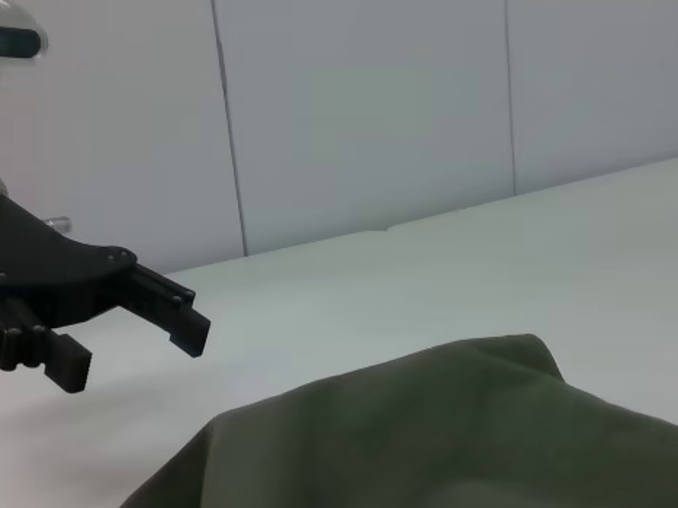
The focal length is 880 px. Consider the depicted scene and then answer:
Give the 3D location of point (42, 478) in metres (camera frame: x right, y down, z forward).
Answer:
(-0.158, 0.120, 0.479)

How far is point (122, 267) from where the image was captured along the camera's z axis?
499 millimetres

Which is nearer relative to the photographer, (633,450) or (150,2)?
(633,450)

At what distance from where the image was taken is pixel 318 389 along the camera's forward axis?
1.353 ft

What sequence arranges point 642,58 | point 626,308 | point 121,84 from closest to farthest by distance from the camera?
point 626,308 → point 121,84 → point 642,58

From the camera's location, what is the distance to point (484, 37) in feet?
3.55

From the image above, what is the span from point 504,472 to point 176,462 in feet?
0.50

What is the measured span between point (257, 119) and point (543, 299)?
403mm

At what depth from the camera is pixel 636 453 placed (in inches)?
13.75

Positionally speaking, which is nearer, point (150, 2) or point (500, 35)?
point (150, 2)

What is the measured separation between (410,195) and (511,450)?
713 millimetres

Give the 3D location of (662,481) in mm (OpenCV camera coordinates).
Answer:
(121, 85, 334)

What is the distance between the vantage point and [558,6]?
1.13m

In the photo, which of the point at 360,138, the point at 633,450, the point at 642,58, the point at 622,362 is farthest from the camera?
the point at 642,58

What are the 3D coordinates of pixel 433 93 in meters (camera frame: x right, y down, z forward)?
(0.114, -0.194, 1.058)

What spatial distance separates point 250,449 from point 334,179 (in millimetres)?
668

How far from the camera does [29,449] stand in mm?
518

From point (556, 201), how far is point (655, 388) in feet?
1.92

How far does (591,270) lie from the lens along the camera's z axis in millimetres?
762

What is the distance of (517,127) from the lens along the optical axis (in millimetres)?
1128

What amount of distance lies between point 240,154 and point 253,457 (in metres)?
0.63

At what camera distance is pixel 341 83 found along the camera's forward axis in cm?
99.5

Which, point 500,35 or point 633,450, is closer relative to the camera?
point 633,450
